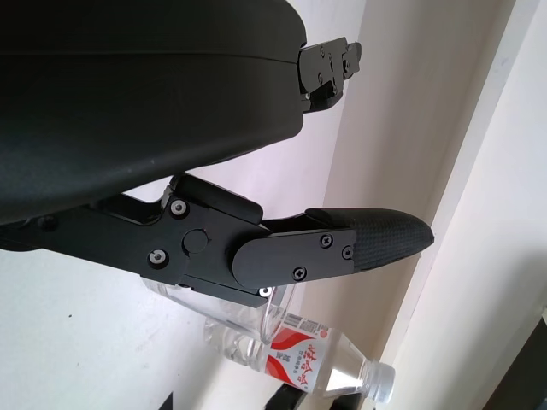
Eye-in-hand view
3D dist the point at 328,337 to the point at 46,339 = 8.6 in
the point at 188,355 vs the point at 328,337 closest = The point at 328,337
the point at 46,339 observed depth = 7.4 in
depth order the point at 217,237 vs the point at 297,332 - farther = The point at 297,332
